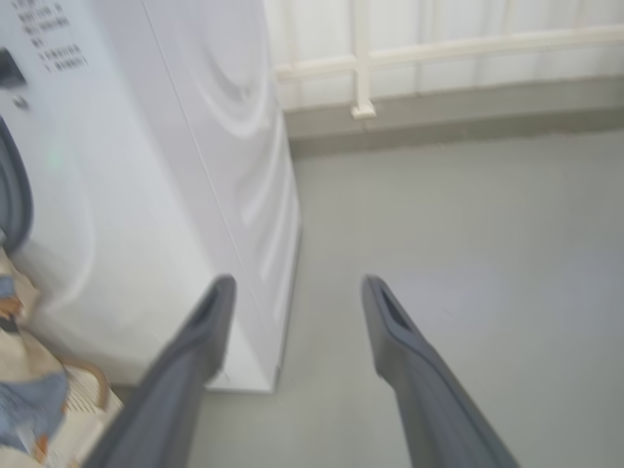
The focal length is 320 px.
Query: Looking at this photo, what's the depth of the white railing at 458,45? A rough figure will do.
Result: 89 cm.
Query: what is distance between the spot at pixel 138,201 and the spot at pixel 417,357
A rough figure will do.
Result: 23 cm.
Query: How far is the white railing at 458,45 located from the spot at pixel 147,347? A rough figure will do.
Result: 103 cm.
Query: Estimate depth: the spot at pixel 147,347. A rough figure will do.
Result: 38 cm.
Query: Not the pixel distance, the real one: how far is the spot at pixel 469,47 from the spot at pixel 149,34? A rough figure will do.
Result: 96 cm.
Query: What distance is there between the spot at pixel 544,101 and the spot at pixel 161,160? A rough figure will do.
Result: 111 cm.
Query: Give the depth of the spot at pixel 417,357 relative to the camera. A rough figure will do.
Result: 7 cm.
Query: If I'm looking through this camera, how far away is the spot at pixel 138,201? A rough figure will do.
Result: 23 cm.
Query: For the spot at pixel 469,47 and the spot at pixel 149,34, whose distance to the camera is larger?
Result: The spot at pixel 469,47.
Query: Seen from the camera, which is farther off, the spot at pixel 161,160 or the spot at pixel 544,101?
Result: The spot at pixel 544,101.
